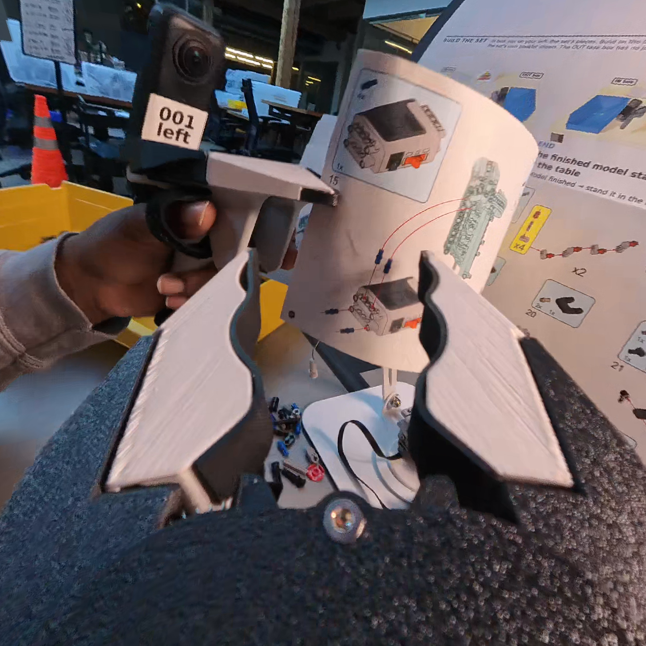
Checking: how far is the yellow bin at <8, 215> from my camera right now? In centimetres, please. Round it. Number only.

56

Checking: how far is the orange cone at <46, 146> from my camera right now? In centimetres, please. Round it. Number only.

221

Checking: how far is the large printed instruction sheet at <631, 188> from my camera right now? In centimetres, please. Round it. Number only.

18

